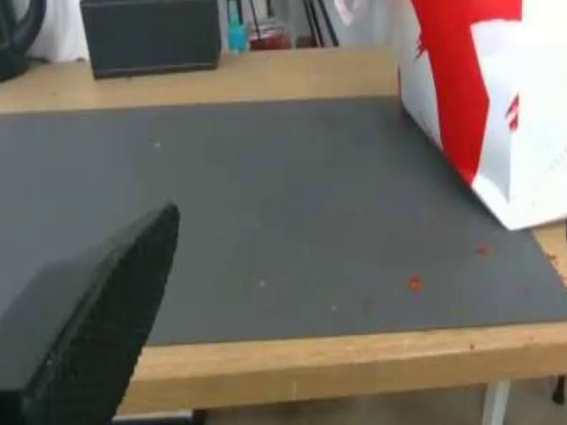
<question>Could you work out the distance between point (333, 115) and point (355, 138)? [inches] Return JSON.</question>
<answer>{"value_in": 2.9}</answer>
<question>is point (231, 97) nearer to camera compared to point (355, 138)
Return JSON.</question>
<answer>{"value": false}</answer>
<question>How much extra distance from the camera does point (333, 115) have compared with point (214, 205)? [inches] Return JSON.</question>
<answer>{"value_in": 6.4}</answer>
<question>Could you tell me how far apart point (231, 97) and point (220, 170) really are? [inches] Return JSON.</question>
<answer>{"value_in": 8.1}</answer>
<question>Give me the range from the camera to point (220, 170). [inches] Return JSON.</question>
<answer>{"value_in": 19.8}</answer>
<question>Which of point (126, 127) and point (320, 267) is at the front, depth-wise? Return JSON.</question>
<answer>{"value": "point (320, 267)"}</answer>
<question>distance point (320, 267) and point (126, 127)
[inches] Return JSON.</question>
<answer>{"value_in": 14.0}</answer>
